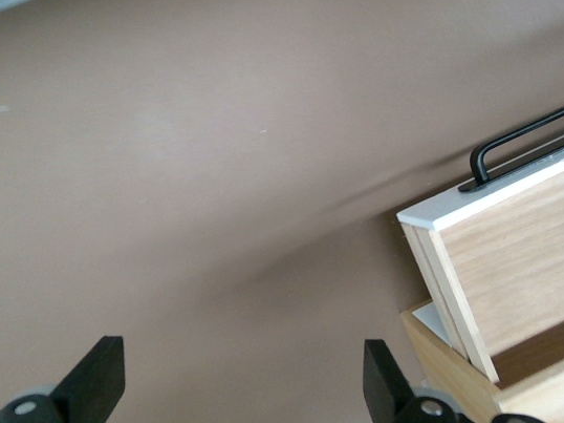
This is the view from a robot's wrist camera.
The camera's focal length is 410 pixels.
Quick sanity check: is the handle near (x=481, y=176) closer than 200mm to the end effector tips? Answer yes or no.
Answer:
No.
